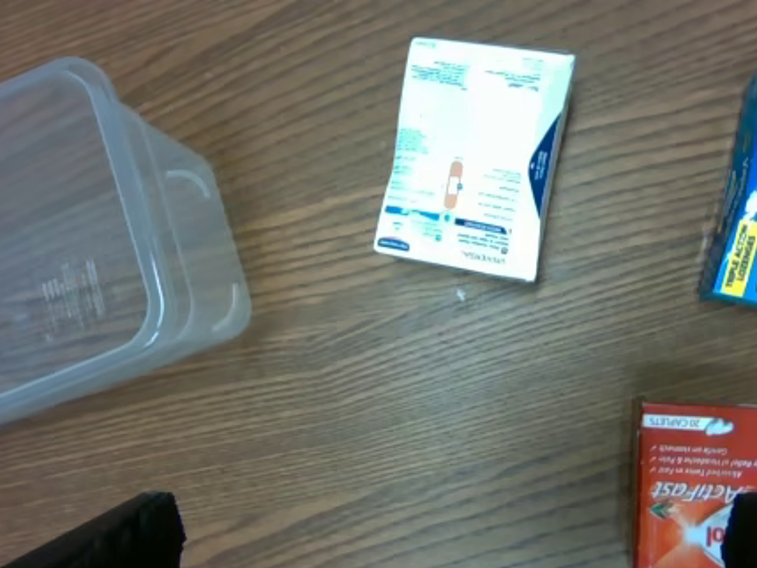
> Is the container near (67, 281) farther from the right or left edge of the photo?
right
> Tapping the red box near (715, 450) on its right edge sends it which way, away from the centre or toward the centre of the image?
toward the centre
